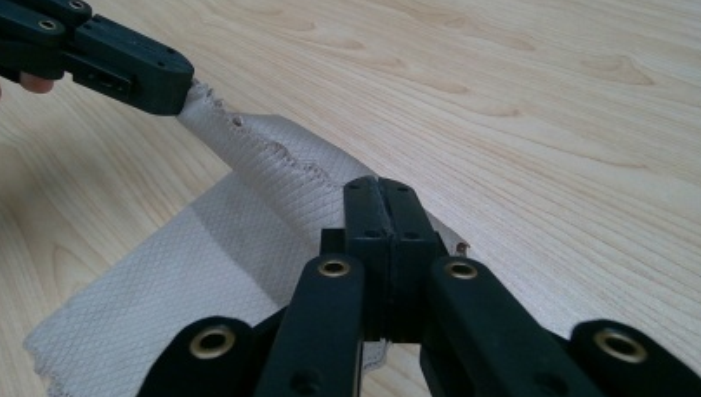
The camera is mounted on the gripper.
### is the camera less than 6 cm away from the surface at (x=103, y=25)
No

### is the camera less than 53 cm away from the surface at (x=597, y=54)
Yes

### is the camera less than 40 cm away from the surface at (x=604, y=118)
Yes

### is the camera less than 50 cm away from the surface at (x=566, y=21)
Yes

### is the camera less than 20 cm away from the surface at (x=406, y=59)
No

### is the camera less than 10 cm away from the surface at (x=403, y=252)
Yes

